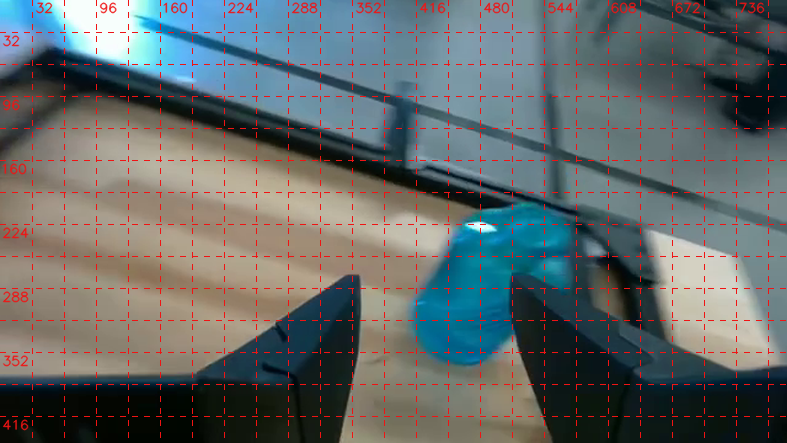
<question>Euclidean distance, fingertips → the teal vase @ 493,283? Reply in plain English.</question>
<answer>The gap from the gripper tips to the teal vase @ 493,283 is around 9.7 centimeters.</answer>
